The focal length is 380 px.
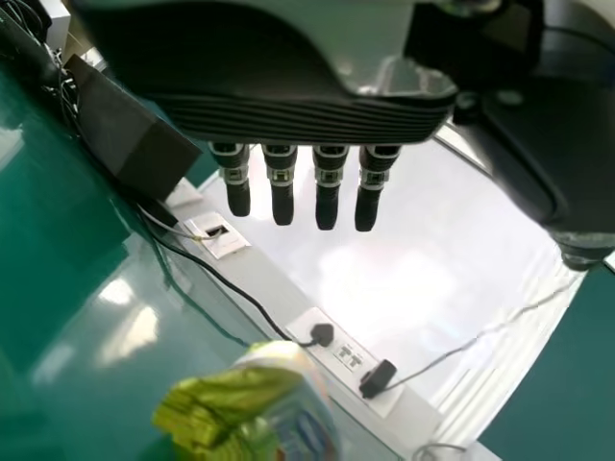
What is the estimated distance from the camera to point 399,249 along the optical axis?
2.249 feet

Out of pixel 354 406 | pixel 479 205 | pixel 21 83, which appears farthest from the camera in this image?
pixel 479 205

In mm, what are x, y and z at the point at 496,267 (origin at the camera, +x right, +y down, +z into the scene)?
(333, 87, 665)

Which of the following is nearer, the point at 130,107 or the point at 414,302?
the point at 130,107

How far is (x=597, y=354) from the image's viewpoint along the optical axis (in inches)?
22.90

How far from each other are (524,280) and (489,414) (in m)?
0.25

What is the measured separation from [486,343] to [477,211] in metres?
0.26

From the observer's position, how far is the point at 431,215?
2.340ft

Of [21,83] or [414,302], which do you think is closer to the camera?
[21,83]

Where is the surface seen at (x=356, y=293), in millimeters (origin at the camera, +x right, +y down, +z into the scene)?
(65, 125, 648)

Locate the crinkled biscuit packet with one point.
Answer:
(226, 408)

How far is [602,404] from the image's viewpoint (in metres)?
0.54

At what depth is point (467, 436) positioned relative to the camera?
544 millimetres

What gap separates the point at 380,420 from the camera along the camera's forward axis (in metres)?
0.51

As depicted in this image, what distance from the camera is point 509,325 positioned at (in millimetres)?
617

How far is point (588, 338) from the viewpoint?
0.60m

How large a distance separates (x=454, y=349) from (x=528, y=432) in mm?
209

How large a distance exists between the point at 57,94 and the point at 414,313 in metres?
0.63
